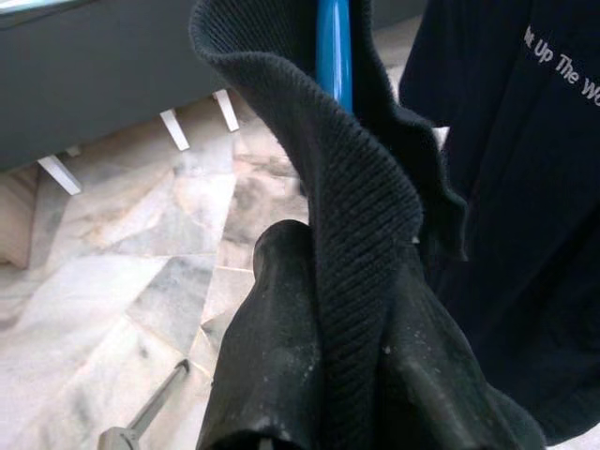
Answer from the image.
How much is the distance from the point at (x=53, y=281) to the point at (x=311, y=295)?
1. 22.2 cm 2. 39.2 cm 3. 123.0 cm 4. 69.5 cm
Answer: 3. 123.0 cm
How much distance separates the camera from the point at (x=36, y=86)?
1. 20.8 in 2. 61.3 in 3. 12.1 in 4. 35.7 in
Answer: 4. 35.7 in
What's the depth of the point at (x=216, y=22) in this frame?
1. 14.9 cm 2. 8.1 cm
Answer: 2. 8.1 cm
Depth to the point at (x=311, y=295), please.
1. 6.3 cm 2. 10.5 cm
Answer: 1. 6.3 cm
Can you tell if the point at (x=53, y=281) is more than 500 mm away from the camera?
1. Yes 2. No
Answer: 1. Yes
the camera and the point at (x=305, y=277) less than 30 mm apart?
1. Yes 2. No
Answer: 2. No
